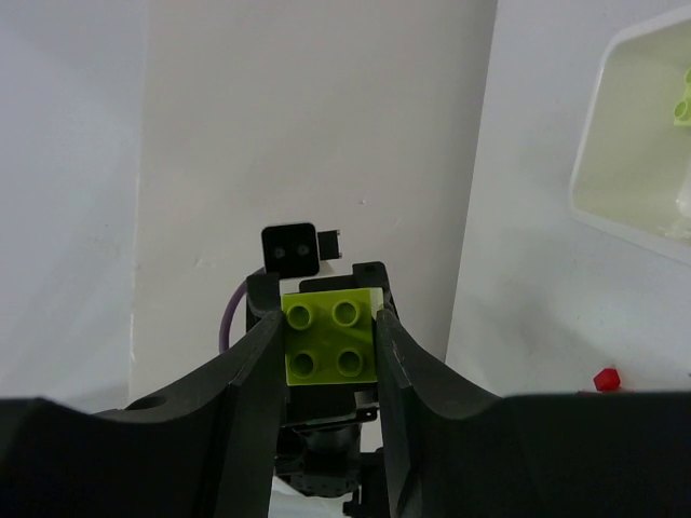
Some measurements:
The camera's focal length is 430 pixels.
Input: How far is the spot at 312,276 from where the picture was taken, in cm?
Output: 32.5
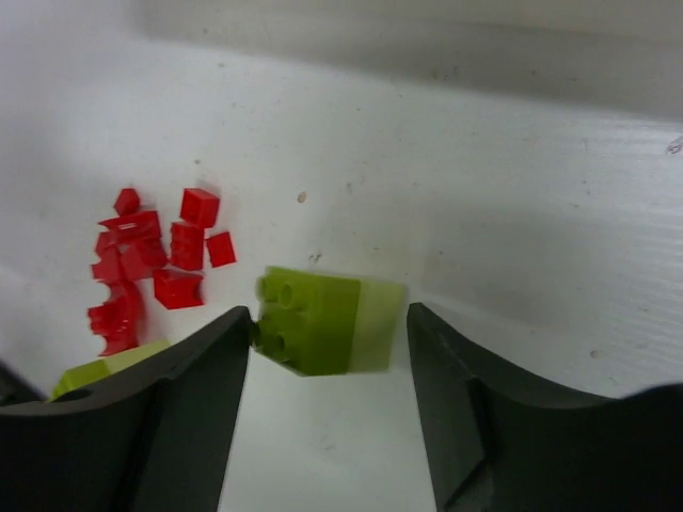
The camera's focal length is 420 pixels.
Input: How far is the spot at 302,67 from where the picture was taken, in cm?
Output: 17.5
